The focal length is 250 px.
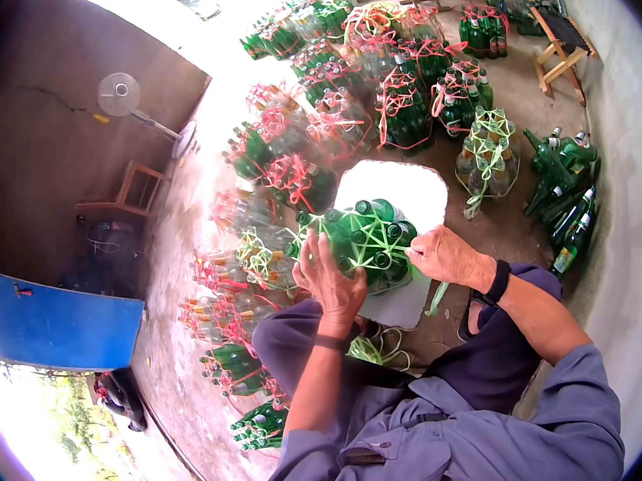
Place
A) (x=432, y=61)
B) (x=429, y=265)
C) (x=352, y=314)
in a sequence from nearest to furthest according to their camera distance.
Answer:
(x=429, y=265) < (x=352, y=314) < (x=432, y=61)

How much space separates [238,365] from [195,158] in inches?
63.83

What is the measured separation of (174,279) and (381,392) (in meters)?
1.646

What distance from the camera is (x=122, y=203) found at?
5.370 ft

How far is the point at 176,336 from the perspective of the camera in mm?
1450

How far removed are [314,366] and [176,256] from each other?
163.7 centimetres

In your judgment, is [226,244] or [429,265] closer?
[429,265]

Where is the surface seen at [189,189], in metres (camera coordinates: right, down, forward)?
(-1.034, -0.400, 1.719)

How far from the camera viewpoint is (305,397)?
13.87 inches

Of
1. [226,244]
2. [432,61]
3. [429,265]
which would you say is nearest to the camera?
[429,265]

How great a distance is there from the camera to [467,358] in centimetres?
38.7

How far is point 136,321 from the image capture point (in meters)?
1.718

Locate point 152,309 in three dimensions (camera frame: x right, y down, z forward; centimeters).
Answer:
(-145.3, 59.0, 171.5)

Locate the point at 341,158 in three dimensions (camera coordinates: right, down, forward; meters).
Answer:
(0.078, -0.324, 0.942)

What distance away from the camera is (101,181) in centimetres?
151.6

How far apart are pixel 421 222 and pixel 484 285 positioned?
362 millimetres

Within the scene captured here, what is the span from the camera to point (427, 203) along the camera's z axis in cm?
62.7

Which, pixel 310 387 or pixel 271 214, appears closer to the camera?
pixel 310 387

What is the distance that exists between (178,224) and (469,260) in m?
1.944

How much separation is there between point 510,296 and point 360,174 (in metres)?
0.563

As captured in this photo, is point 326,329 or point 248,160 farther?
point 248,160

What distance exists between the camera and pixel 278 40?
136.3 centimetres

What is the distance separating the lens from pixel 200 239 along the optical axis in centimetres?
150.3
